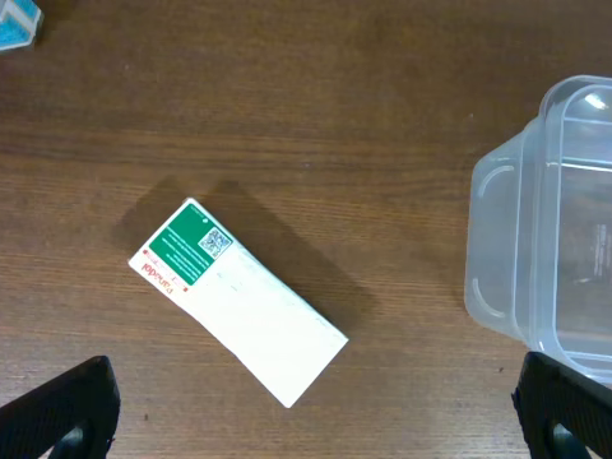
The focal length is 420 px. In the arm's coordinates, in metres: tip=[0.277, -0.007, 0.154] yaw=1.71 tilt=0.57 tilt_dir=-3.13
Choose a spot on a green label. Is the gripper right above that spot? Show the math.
Green label: pixel (190, 242)
Where the gripper would land: (300, 317)
Offset right in the picture ~ -0.061 m
Offset up in the picture ~ 0.041 m
Picture right, in the arm's axes = (cos(yaw), sin(yaw)) = (cos(1.71), sin(1.71)) = (-0.139, 0.990)
Picture up, in the arm's axes = (-sin(yaw), cos(yaw)) = (-0.990, -0.139)
Move = offset right * picture right + offset up * picture up = -0.061 * (-0.139, 0.990) + 0.041 * (-0.990, -0.139) = (-0.032, -0.066) m
New position = tip + move = (0.277, -0.007) + (-0.032, -0.066) = (0.245, -0.073) m
Distance to move = sqrt((-0.032)**2 + (-0.066)**2) = 0.073 m
Lined up (within 0.02 m)? 0.073 >= 0.02, so no
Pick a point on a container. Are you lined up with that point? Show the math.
Container: pixel (596, 279)
Where the gripper would land: (300, 317)
Offset right in the picture ~ 0.200 m
Offset up in the picture ~ 0.020 m
Picture right, in the arm's axes = (cos(yaw), sin(yaw)) = (cos(1.71), sin(1.71)) = (-0.139, 0.990)
Picture up, in the arm's axes = (-sin(yaw), cos(yaw)) = (-0.990, -0.139)
Move = offset right * picture right + offset up * picture up = 0.200 * (-0.139, 0.990) + 0.020 * (-0.990, -0.139) = (-0.048, 0.195) m
New position = tip + move = (0.277, -0.007) + (-0.048, 0.195) = (0.229, 0.188) m
Distance to move = sqrt((-0.048)**2 + 0.195**2) = 0.201 m
Lined up (within 0.02 m)? 0.201 >= 0.02, so no
